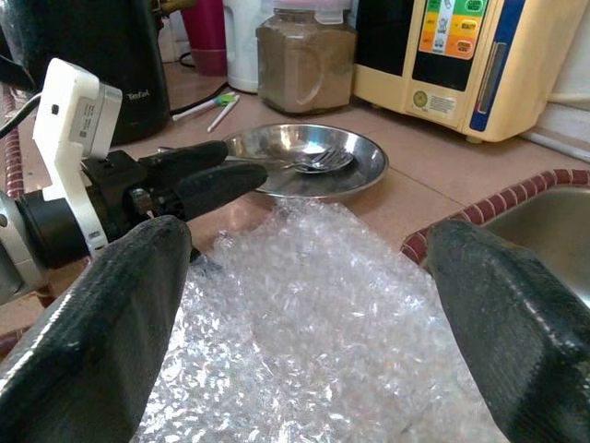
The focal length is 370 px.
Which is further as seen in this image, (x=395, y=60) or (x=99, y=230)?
(x=395, y=60)

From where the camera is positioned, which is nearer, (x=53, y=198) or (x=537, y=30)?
(x=53, y=198)

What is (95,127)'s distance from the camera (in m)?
0.197

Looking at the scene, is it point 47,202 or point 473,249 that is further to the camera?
point 47,202

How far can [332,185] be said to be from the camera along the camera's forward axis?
14.03 inches

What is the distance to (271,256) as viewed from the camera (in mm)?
226

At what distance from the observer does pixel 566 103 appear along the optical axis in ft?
1.504

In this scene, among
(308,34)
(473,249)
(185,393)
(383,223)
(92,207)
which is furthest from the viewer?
(308,34)

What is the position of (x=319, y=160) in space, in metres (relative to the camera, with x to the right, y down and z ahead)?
(0.029, -0.059, 0.387)

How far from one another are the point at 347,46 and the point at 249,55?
166mm

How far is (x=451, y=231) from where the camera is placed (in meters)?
0.090

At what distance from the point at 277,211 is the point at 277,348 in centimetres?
10.7

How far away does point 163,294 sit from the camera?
81mm

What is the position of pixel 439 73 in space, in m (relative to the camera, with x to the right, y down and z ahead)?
(0.167, -0.162, 0.413)

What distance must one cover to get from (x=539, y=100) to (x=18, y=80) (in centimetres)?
56.3

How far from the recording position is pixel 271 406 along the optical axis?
14.7 cm

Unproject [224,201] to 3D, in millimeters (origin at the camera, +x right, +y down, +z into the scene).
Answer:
(-44, -10, 240)

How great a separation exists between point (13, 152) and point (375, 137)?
0.421 m

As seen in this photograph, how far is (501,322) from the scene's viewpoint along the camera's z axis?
67 millimetres

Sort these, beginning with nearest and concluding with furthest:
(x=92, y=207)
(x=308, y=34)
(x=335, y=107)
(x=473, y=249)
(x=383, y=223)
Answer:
(x=473, y=249) < (x=92, y=207) < (x=383, y=223) < (x=308, y=34) < (x=335, y=107)

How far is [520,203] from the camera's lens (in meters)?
0.357

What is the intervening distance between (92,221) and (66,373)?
16.4 cm

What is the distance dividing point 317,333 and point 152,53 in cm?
38.9
